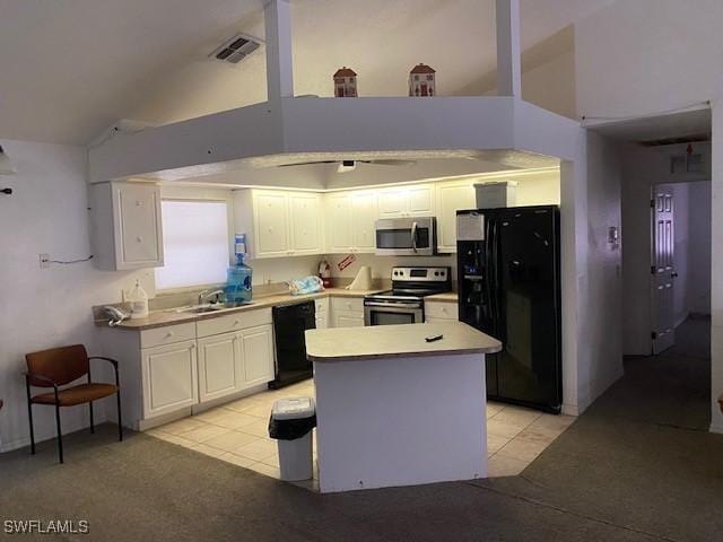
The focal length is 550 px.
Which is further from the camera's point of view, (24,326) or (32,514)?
(24,326)

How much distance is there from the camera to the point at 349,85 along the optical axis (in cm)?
337

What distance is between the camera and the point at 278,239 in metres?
5.91

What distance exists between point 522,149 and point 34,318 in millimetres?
3804

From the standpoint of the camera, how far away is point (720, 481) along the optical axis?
127 inches

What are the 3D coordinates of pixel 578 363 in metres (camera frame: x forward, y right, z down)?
(4.46, 1.76, 0.75)

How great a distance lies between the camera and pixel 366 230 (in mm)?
6223

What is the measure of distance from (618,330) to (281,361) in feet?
10.8

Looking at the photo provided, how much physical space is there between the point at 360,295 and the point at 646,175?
3.51 meters

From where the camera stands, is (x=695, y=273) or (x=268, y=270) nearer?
(x=268, y=270)

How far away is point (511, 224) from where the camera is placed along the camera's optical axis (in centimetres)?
450

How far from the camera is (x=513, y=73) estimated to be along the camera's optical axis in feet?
11.2

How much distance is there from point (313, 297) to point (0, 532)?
346 cm

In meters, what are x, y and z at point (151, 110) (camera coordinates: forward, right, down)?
(4.32, -1.64, -1.26)

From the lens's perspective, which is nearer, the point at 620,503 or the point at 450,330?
the point at 620,503

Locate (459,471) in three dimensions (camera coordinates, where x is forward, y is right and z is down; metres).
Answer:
(3.36, 0.60, 1.22)

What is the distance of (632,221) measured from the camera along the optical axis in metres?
6.34

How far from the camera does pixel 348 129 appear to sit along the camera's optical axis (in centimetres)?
320

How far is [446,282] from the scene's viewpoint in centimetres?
581

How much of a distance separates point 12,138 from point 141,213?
1.05m

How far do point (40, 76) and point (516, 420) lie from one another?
4.17 m

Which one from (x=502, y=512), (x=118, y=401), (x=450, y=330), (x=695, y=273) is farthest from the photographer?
(x=695, y=273)

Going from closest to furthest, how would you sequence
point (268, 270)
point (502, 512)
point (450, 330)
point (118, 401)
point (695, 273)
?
point (502, 512), point (450, 330), point (118, 401), point (268, 270), point (695, 273)
